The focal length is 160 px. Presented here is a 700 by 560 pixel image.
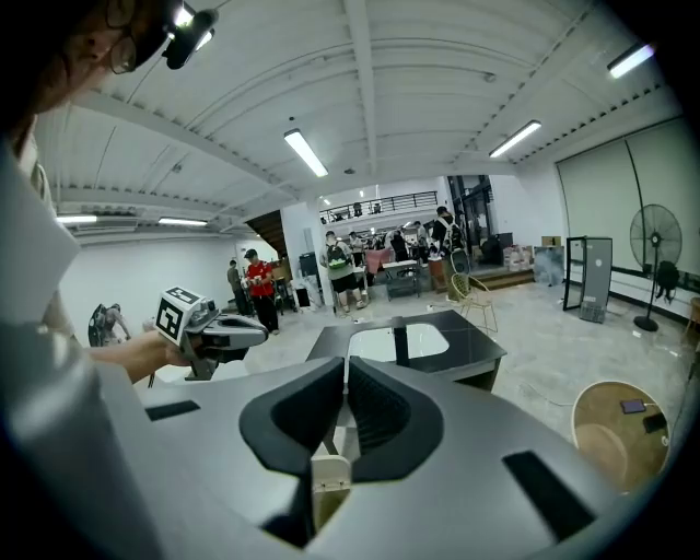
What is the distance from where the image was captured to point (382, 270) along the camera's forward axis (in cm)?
396.3

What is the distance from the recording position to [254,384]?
0.199 ft

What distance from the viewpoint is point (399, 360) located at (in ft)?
1.707

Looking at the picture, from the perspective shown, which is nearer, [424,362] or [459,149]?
[424,362]

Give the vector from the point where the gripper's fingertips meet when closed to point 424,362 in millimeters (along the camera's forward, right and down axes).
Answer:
(445, 280, 271)

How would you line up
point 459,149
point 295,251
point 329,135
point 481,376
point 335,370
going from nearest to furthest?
point 335,370
point 481,376
point 329,135
point 459,149
point 295,251

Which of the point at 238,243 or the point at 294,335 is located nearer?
the point at 294,335

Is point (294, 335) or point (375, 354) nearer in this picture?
point (375, 354)

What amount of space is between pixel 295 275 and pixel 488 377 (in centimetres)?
412.9

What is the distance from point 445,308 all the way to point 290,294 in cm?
350.0

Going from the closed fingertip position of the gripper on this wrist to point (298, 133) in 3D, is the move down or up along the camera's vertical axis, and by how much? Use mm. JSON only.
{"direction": "up", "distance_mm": 1574}

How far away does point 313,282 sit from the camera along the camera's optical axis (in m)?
3.824

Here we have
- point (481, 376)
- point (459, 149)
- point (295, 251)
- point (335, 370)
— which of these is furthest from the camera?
point (295, 251)

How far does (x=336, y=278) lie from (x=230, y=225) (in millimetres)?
3577

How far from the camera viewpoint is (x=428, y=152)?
2.491 m

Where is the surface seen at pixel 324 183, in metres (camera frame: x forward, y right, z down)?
(3.527, -0.645, -2.166)

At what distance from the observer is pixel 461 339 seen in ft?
2.060

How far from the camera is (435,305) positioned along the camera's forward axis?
272.4 centimetres

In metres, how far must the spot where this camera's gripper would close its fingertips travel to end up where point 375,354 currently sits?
0.658

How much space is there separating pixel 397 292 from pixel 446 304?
1.196 m

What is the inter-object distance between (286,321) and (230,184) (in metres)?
2.945

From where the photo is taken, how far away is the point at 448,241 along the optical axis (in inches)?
96.36

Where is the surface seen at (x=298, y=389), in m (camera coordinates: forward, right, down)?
(0.064, -0.024, 0.052)

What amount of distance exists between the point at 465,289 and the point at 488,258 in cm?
222.1

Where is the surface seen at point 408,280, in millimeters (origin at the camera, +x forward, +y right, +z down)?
(3686, 1295, 98)

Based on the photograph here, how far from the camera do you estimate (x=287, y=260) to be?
4.139 m

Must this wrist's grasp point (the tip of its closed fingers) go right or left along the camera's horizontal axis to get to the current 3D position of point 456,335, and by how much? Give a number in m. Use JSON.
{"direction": "right", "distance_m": 0.492}
